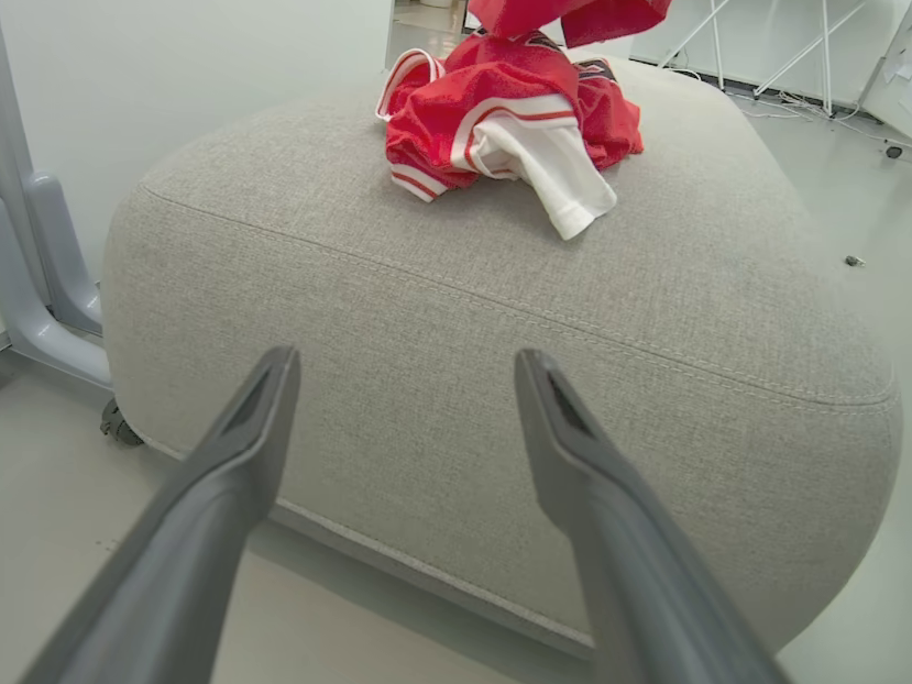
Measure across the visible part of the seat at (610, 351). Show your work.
Actual span ≈ 52.9 cm
Edges: (104, 339), (890, 359)
Apparent span = √((890 - 104)² + (359 - 339)²) = 786 px
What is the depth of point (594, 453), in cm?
8.1
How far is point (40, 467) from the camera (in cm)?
55.5
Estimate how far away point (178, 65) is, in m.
0.719
